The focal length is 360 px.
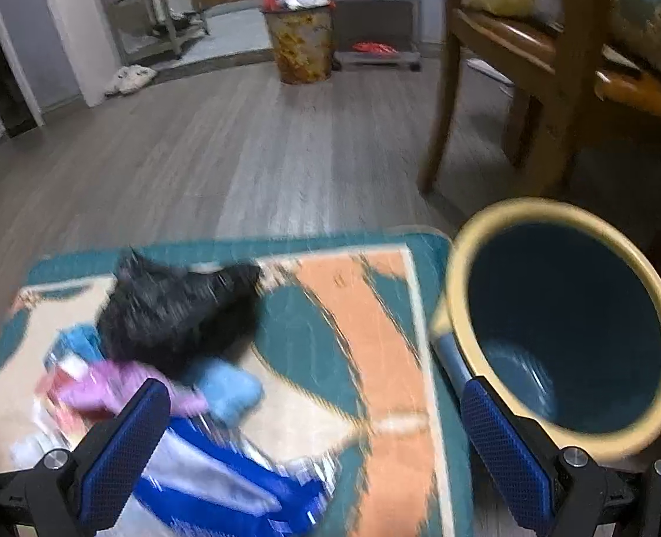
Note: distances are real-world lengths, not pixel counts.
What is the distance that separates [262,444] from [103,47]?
209.0cm

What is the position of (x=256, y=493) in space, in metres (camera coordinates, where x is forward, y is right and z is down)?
(0.169, -0.040, 0.124)

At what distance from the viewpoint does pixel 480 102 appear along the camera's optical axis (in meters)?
1.032

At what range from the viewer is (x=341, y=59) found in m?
1.200

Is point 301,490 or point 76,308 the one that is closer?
point 301,490

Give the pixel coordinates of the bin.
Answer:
(564, 323)

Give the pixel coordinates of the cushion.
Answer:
(379, 346)

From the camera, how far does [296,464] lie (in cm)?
22.9

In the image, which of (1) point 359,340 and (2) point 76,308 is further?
(2) point 76,308

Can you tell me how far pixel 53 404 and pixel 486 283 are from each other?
44.8cm

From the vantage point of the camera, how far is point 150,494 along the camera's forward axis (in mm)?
168

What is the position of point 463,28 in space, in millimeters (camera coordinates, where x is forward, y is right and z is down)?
(409, 192, -344)

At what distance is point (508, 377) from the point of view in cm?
47.1

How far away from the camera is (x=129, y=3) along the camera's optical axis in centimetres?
134.5

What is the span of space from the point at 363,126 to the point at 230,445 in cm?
91.3

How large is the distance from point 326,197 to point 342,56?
78.0 centimetres

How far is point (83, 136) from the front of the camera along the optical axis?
46.29 inches

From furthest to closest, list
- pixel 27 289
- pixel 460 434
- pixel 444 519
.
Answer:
pixel 27 289, pixel 460 434, pixel 444 519

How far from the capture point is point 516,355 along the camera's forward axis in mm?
482
